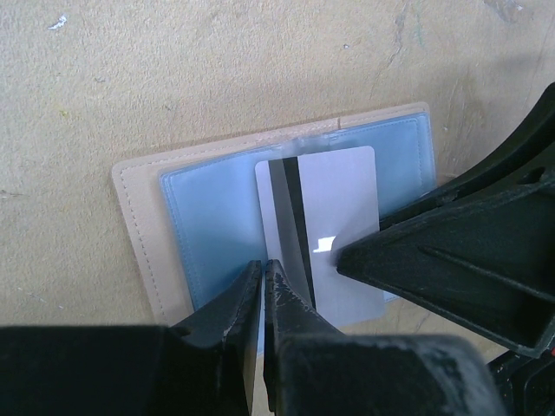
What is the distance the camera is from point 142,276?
13.6 cm

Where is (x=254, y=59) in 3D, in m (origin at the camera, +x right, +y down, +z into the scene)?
(-0.012, -0.064, 0.143)

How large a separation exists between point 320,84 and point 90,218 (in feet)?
0.37

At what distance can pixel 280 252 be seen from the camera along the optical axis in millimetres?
156

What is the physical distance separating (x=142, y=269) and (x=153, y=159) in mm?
44

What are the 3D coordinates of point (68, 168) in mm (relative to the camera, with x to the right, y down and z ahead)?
(-77, -15, 120)

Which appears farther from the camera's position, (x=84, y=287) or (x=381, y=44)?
(x=381, y=44)

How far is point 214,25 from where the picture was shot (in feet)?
0.44

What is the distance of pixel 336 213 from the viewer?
0.511 feet

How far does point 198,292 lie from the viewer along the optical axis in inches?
5.72

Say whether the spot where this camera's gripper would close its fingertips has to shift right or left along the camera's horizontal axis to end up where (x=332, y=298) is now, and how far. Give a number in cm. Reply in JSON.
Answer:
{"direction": "right", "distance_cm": 3.3}

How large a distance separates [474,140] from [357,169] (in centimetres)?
10.2

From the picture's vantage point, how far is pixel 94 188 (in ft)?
0.41

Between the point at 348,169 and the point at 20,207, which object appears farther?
the point at 348,169

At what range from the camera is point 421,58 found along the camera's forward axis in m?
0.18

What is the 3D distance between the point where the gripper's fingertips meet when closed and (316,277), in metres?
0.03

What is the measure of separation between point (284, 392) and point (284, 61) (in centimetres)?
14.4

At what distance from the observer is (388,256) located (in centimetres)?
14.3

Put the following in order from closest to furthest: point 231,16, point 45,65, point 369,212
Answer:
point 45,65 → point 231,16 → point 369,212

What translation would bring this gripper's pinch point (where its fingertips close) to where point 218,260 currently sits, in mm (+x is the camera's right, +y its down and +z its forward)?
(-19, -3, -1)

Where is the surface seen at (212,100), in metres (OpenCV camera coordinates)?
(-0.029, -0.045, 0.138)

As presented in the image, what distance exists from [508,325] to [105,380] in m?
0.15

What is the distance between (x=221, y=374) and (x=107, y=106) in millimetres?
110

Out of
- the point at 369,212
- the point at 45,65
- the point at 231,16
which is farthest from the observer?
the point at 369,212

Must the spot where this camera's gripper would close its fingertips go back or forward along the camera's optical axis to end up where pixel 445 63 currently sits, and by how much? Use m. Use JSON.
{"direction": "forward", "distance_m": 0.040}

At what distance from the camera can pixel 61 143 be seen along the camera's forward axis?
11.8cm

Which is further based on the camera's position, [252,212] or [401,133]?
[401,133]
